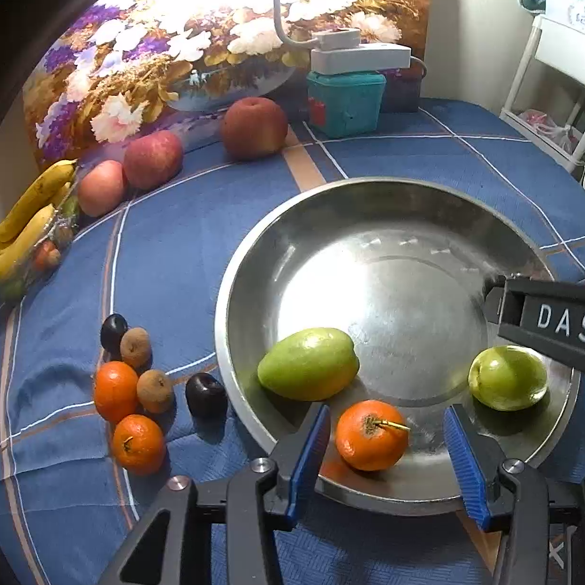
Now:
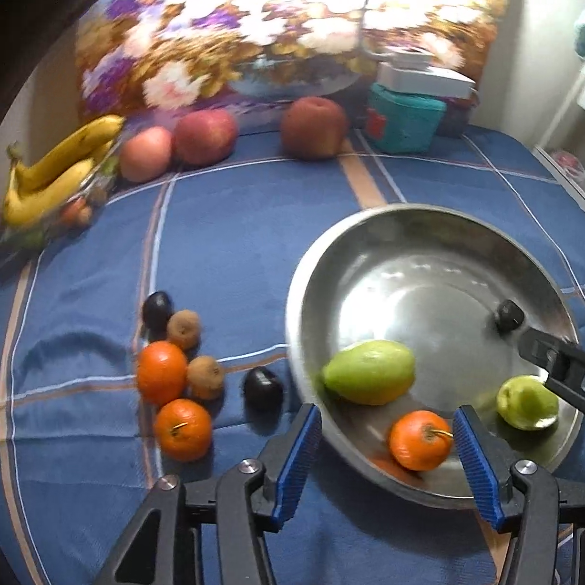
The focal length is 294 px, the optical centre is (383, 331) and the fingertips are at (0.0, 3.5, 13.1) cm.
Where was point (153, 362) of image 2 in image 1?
[105, 382]
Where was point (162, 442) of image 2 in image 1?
[119, 458]
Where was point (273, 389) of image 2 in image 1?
[213, 395]
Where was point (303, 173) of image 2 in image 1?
[248, 173]
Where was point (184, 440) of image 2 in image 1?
[135, 454]
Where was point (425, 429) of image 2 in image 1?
[366, 422]
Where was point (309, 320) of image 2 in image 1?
[237, 318]
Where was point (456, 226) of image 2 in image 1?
[403, 194]
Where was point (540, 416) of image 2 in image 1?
[526, 392]
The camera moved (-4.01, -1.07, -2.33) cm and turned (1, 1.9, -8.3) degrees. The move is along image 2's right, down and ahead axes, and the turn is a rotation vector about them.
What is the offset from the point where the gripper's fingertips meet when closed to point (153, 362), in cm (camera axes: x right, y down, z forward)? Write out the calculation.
In image 1: (105, 382)
Lens distortion: too large to triangulate
Depth ≈ 13.1 cm
Right of the camera ≈ -13.4 cm
Down from the camera ≈ 1.8 cm
From the fingertips = (right, down, depth) - fingertips = (-13.4, 1.8, 13.1) - (0.0, 3.5, 13.1) = (-13.4, -1.7, 0.0) cm
Between the fingers? no
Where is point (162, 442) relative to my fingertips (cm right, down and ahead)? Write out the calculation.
In image 1: (119, 458)
Lens distortion: too large to triangulate
Depth ≈ 12.1 cm
Right of the camera ≈ -12.4 cm
Down from the camera ≈ 6.2 cm
From the fingertips = (right, down, depth) - fingertips = (-12.4, 6.2, 12.1) - (0.0, 3.5, 13.1) = (-12.4, 2.7, -1.0) cm
Between the fingers? no
